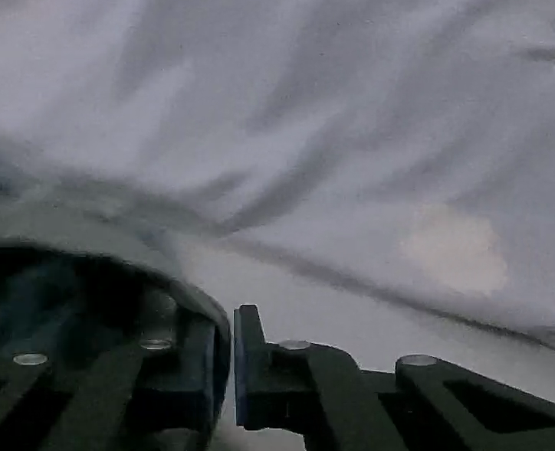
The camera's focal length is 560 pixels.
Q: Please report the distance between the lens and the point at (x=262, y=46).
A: 0.467 metres from the camera.
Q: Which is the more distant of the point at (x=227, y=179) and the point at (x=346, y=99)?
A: That would be the point at (x=346, y=99).
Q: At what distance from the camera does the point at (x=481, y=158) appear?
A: Around 0.500 metres.
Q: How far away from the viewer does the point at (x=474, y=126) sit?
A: About 0.506 metres from the camera.
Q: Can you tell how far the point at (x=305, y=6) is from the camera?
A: I'd estimate 0.487 metres.
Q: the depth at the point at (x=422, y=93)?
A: Around 0.505 metres.
